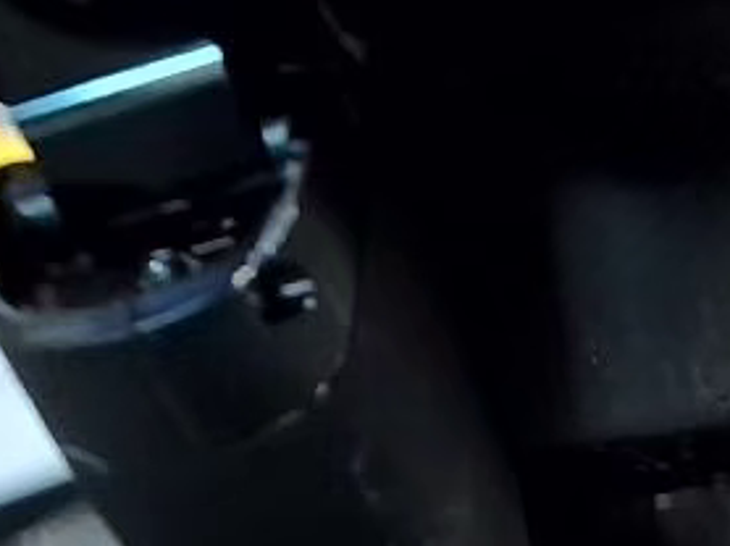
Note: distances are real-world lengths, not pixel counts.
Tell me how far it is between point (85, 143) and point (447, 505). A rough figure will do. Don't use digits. forty-two millimetres
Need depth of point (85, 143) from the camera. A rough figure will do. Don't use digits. seventy-two millimetres
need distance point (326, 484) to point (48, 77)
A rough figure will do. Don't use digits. thirty-eight millimetres
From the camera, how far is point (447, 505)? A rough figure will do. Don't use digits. seventy-two millimetres
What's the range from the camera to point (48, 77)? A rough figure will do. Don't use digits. seventy-three millimetres
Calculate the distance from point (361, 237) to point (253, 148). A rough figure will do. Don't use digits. eleven millimetres
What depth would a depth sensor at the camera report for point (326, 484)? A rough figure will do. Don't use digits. sixty-seven millimetres
